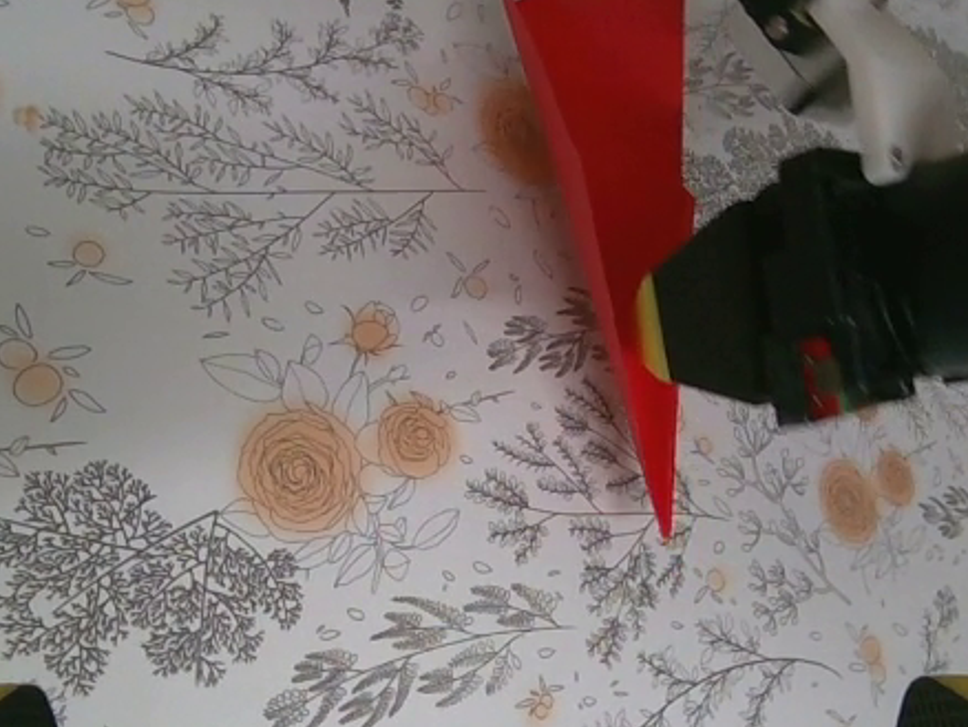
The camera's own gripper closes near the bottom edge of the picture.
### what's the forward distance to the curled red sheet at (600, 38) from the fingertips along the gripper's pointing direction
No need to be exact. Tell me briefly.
Approximately 12 in.

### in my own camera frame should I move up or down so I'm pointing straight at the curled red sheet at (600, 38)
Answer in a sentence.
Head up to aim at the curled red sheet at (600, 38).

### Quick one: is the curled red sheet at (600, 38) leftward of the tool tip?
Nope

